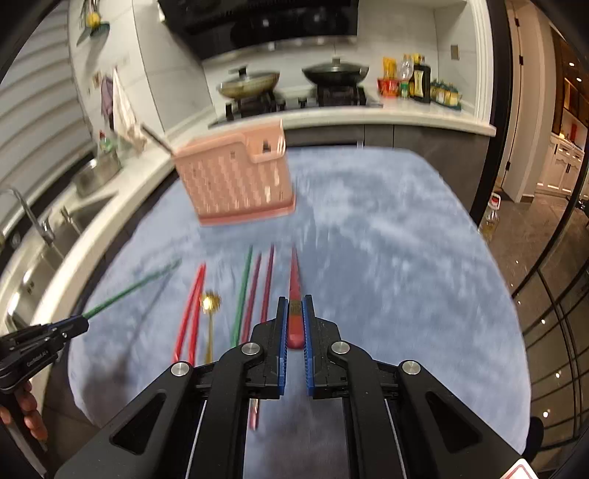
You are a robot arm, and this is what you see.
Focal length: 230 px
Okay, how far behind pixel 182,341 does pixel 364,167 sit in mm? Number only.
219

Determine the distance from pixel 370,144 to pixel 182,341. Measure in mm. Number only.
882

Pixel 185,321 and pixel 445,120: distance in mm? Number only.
1036

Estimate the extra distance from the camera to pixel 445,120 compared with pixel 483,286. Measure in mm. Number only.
446

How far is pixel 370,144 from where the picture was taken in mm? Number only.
805

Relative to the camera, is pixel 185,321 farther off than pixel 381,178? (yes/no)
No.

